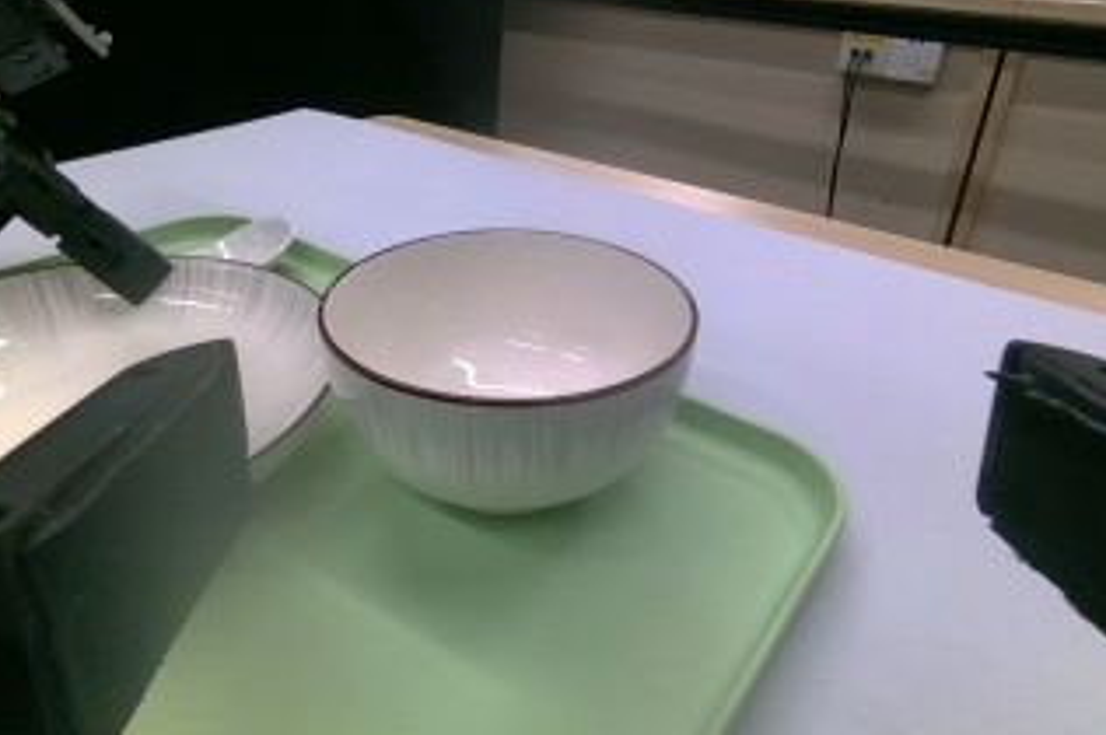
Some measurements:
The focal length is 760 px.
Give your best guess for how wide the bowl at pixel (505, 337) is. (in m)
0.101 m
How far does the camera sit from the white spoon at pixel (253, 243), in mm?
394 mm
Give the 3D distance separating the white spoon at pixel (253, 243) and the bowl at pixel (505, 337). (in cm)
17.8 cm
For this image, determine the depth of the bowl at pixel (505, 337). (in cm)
28.9 cm
